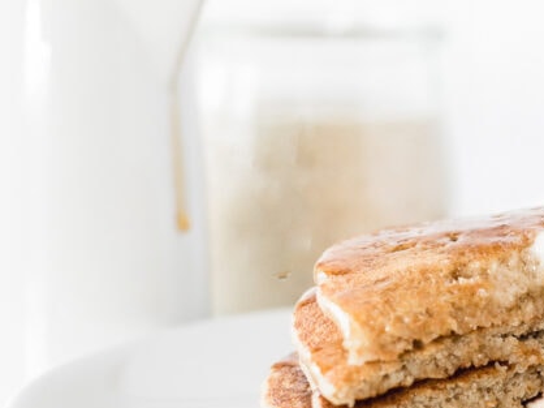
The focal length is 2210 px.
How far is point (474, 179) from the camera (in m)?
0.76
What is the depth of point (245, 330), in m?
0.48
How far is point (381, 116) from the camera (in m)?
0.56
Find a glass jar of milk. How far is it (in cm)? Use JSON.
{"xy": [311, 147], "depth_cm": 55.5}
